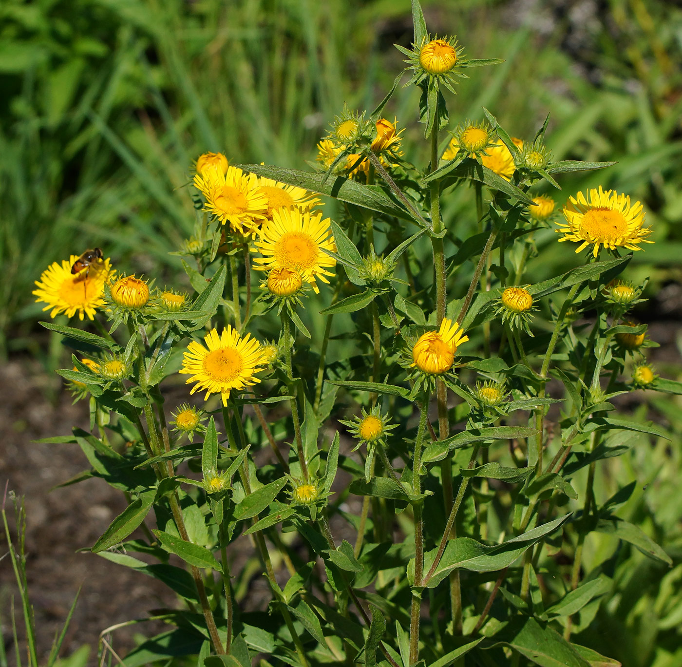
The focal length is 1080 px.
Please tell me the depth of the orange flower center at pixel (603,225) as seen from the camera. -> About 17 in.
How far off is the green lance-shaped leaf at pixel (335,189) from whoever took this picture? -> Depth: 16 in.
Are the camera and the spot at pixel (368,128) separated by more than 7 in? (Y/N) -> Y
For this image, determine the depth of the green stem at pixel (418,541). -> Roughly 17 in.
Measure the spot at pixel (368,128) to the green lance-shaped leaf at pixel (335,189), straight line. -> My estimate is 1 in.
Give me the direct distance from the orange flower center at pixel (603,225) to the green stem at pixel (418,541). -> My estimate is 6 in.
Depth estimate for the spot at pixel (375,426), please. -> 16 in, roughly.
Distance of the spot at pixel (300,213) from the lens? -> Close to 18 in.
